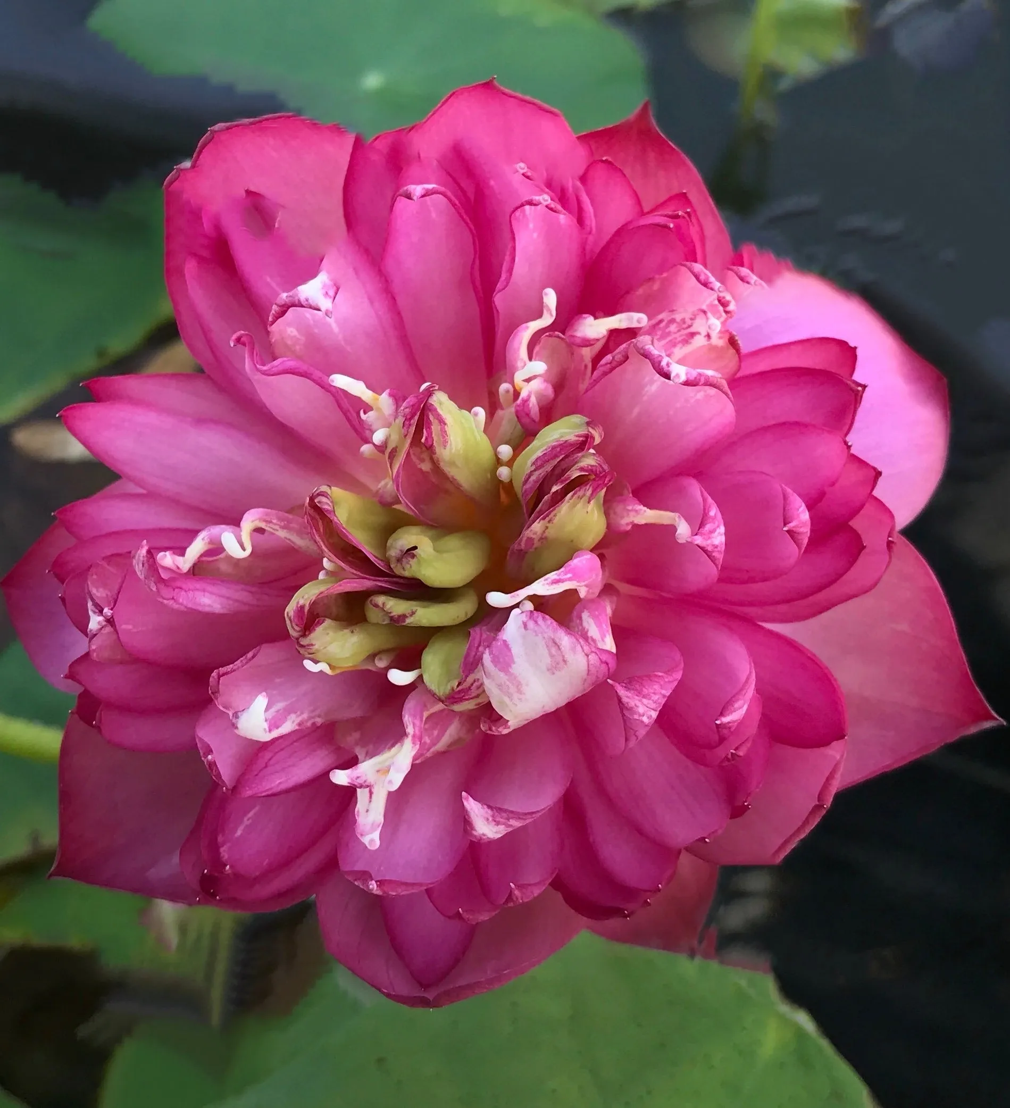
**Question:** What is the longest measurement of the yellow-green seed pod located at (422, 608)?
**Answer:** Approximately 1.7 centimeters

